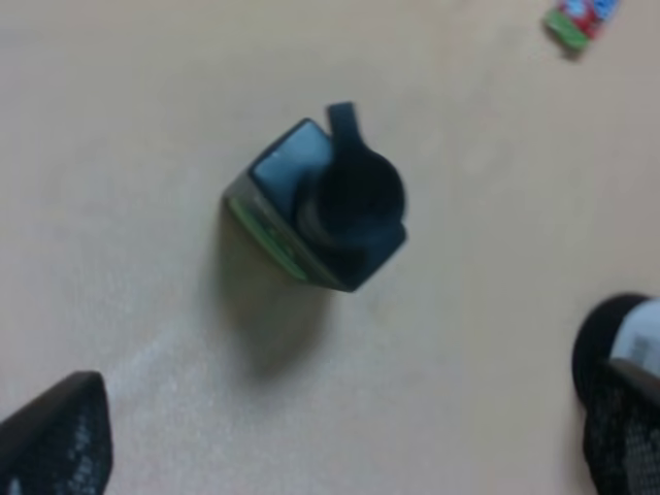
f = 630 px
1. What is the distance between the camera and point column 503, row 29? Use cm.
37.3 cm.
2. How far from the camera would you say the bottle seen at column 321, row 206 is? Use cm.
20.2 cm.
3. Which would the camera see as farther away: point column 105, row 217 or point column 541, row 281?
Point column 541, row 281.
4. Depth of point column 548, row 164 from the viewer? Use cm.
38.0 cm.
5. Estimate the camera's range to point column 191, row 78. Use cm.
32.1 cm.
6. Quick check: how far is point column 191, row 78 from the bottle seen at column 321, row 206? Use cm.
15.5 cm.
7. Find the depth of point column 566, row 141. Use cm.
38.4 cm.
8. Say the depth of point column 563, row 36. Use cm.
37.9 cm.
